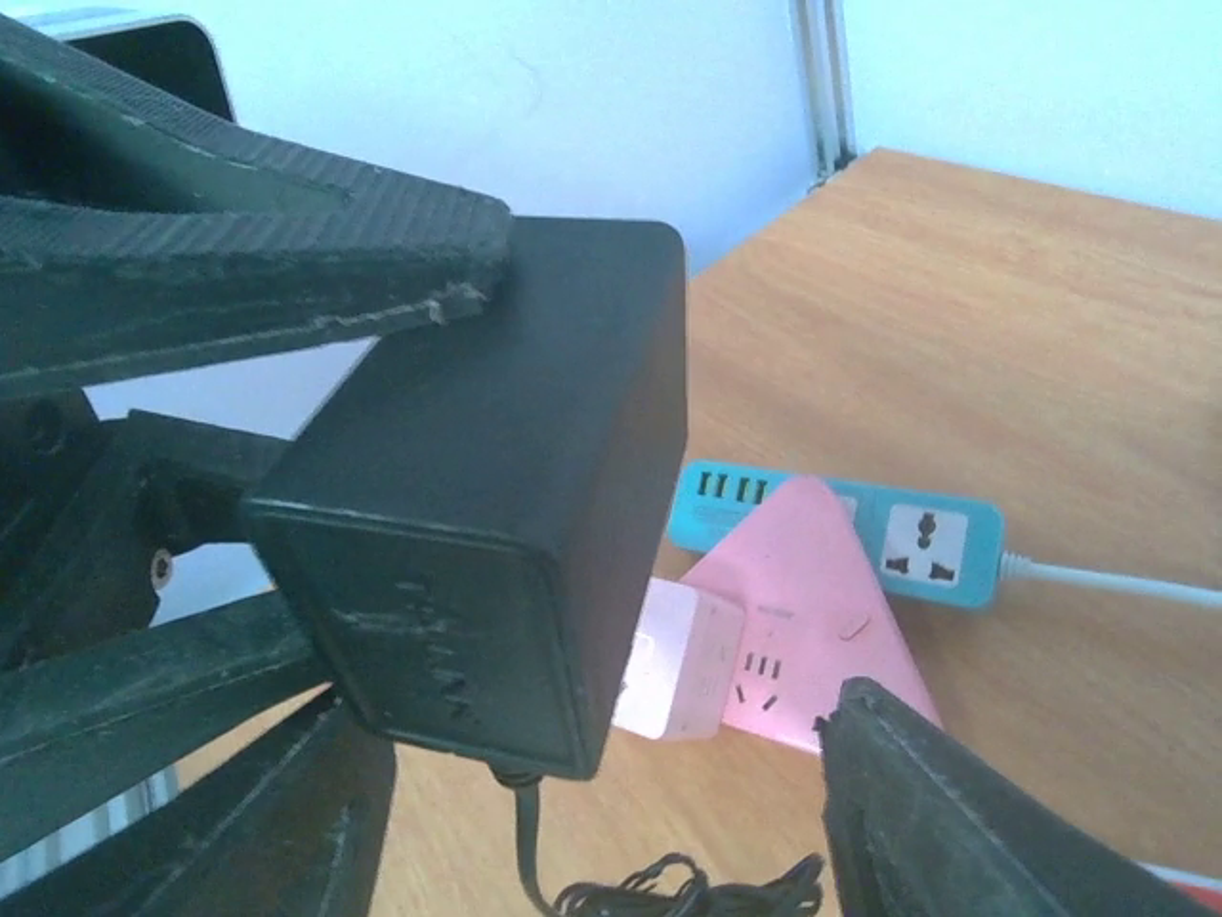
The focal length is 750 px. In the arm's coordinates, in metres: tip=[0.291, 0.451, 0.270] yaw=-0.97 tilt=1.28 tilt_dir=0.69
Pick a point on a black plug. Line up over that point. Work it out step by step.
Black plug: pixel (455, 526)
Going straight down, the gripper lands at: (610, 719)
Offset right in the image ≈ 0.005 m (as if seen from straight overhead; perspective puts the point's pixel left of the landing spot)
Offset up in the image ≈ -0.011 m (as if seen from straight overhead; perspective puts the point's pixel above the landing spot)
Image right, in the arm's axes = (cos(yaw), sin(yaw)) = (cos(-0.97), sin(-0.97)) = (0.565, -0.825)
Image up, in the arm's axes = (-sin(yaw), cos(yaw)) = (0.825, 0.565)
Move = offset right · image right + offset up · image up = 0.005 · (0.565, -0.825) + (-0.011) · (0.825, 0.565) = (-0.006, -0.010) m
Target = tip + move = (0.291, 0.451) + (-0.006, -0.010) = (0.285, 0.441) m
Distance to move = √((-0.006)² + (-0.010)²) = 0.012 m
Lined up before the move (within 0.02 m)? 0.012 < 0.02, so yes
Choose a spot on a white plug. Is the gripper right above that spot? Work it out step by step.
White plug: pixel (690, 631)
Going straight down, the gripper lands at: (610, 719)
Offset right in the image ≈ -0.018 m (as if seen from straight overhead; perspective puts the point's pixel right of the landing spot)
Offset up in the image ≈ 0.115 m
Image right, in the arm's axes = (cos(yaw), sin(yaw)) = (cos(-0.97), sin(-0.97)) = (0.565, -0.825)
Image up, in the arm's axes = (-sin(yaw), cos(yaw)) = (0.825, 0.565)
Move = offset right · image right + offset up · image up = -0.018 · (0.565, -0.825) + 0.115 · (0.825, 0.565) = (0.085, 0.080) m
Target = tip + move = (0.291, 0.451) + (0.085, 0.080) = (0.376, 0.531) m
Distance to move = √(0.085² + 0.080²) = 0.117 m
Lined up (within 0.02 m)? 0.117 ≥ 0.02, so no
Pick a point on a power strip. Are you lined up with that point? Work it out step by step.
Power strip: pixel (936, 545)
Going straight down, the gripper lands at: (610, 719)
Offset right in the image ≈ 0.088 m
Offset up in the image ≈ 0.171 m
Image right, in the arm's axes = (cos(yaw), sin(yaw)) = (cos(-0.97), sin(-0.97)) = (0.565, -0.825)
Image up, in the arm's axes = (-sin(yaw), cos(yaw)) = (0.825, 0.565)
Move = offset right · image right + offset up · image up = 0.088 · (0.565, -0.825) + 0.171 · (0.825, 0.565) = (0.191, 0.024) m
Target = tip + move = (0.291, 0.451) + (0.191, 0.024) = (0.482, 0.475) m
Distance to move = √(0.191² + 0.024²) = 0.193 m
Lined up (within 0.02 m)? 0.193 ≥ 0.02, so no
